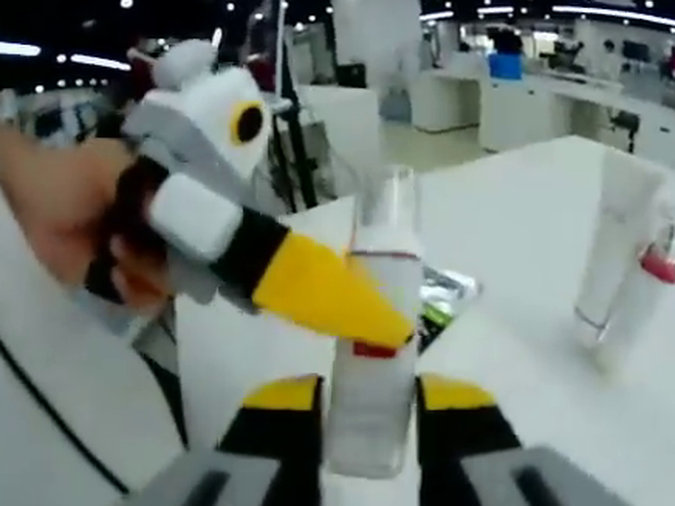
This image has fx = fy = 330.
How far off is the point at (629, 149) from whoever took this picture in metres?
Answer: about 1.96 m
Order the point at (505, 129) and the white tube at (609, 249) by distance to the camera: which is closest?
Answer: the white tube at (609, 249)
Compute the depth of the point at (401, 279) in camera coordinates. Report lengths in metres.
Answer: about 0.11 m
If I'm looking through this camera, how far away is the point at (472, 25) in metres?
Answer: about 4.13 m
I'd like the distance from the camera to the point at (352, 178). Report lengths in metres.
Answer: about 2.13 m
what depth is the point at (541, 68) at
Report lengths in metres.
Answer: about 2.95 m
